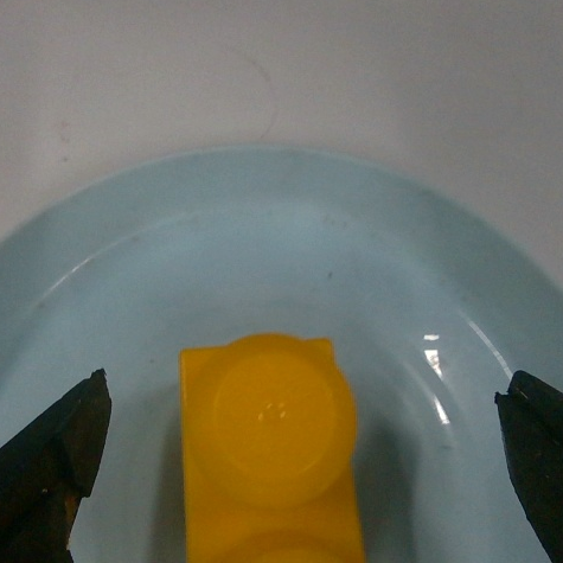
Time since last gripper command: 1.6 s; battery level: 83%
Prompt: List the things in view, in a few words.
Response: yellow toy block, light blue dish, black gripper fingers, pale surface

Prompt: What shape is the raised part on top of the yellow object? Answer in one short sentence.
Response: The raised part is round.

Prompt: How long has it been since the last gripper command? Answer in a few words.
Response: 1.6 s

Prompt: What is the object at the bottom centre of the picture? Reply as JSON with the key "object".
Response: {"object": "yellow toy building block"}

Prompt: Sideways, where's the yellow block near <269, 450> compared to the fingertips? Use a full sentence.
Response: The arm's lateral step to align the jaws with the yellow block near <269, 450> is 8 mm to the left.

